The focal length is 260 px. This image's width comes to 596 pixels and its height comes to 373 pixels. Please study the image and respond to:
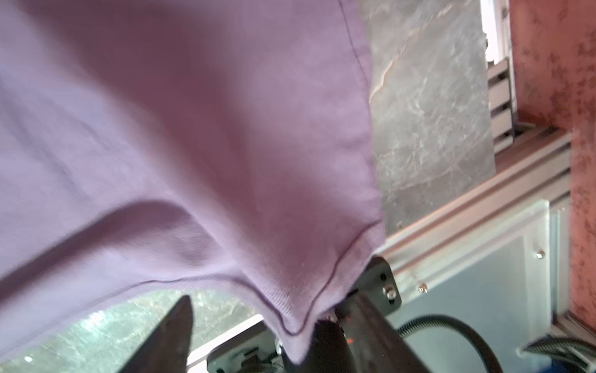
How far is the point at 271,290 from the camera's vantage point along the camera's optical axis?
8.01 inches

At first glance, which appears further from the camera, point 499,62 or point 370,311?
point 499,62

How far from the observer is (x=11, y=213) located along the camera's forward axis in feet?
0.506

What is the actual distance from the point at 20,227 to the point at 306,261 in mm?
209

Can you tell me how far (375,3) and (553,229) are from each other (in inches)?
12.95

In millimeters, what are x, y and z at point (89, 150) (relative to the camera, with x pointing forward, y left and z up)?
(155, 138, 22)

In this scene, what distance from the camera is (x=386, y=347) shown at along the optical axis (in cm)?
7.6

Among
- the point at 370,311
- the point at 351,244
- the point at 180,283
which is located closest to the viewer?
the point at 370,311

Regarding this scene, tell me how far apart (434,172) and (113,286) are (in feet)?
0.946

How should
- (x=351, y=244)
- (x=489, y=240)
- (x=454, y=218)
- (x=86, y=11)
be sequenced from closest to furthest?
1. (x=86, y=11)
2. (x=351, y=244)
3. (x=454, y=218)
4. (x=489, y=240)

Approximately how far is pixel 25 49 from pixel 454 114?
0.305 m

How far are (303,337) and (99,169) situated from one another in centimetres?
19.3

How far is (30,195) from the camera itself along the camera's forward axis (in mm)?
154

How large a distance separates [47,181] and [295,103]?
176 mm

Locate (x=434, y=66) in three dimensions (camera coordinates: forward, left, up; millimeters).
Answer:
(214, -108, 90)

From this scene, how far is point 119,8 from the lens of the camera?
0.133 meters

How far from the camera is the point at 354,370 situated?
0.214 meters

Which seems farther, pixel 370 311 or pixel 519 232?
pixel 519 232

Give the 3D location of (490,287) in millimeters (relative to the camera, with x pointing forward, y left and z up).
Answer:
(344, -224, -110)

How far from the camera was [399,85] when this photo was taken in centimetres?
21.1

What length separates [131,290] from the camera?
0.197 meters

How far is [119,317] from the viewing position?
0.210 metres

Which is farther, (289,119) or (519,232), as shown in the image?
(519,232)
